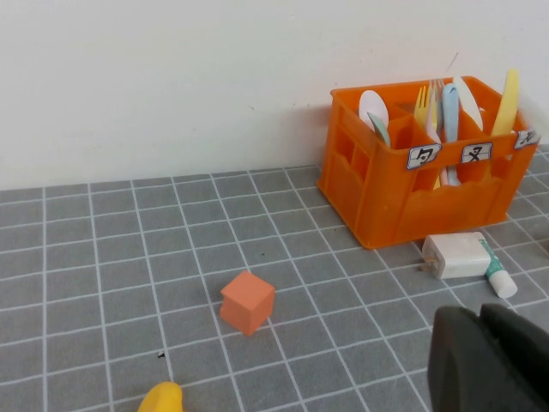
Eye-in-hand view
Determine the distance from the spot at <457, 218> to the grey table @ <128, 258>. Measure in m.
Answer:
approx 0.38 metres
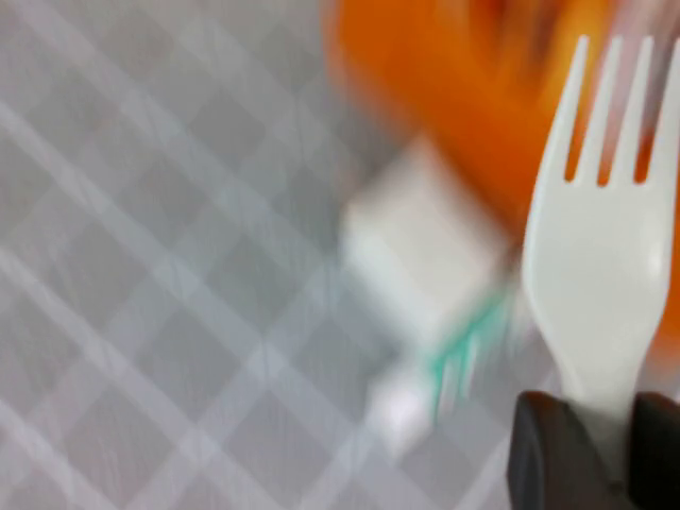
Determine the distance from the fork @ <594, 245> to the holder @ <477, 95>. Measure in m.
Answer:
approx 0.15 metres
